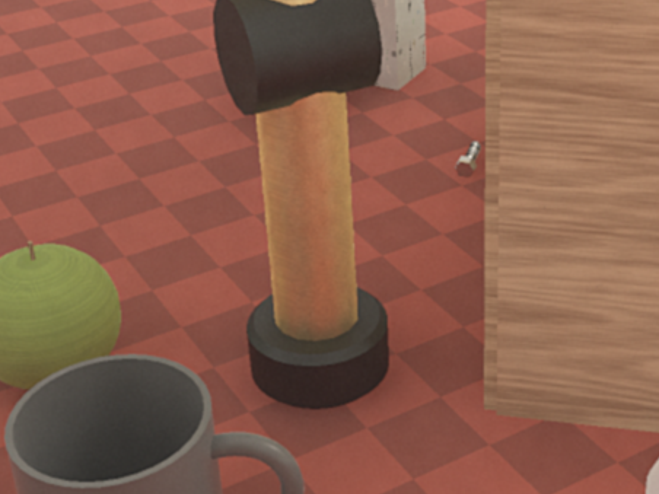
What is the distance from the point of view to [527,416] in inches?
25.44

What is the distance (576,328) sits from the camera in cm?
61.1

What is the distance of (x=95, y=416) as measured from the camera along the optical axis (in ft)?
1.924

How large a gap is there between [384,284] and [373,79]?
19.3cm

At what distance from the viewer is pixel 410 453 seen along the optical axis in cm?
63.0

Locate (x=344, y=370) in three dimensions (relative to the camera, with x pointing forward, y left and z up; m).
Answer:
(0.648, -0.008, -0.062)

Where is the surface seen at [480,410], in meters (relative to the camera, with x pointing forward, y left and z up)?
(0.655, -0.077, -0.083)

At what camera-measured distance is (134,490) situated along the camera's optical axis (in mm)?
510

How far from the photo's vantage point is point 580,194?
57.1 centimetres

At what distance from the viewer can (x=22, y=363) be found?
25.69 inches

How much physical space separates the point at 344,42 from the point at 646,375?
0.710 ft

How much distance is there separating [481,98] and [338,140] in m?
0.377

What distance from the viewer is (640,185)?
0.562 metres
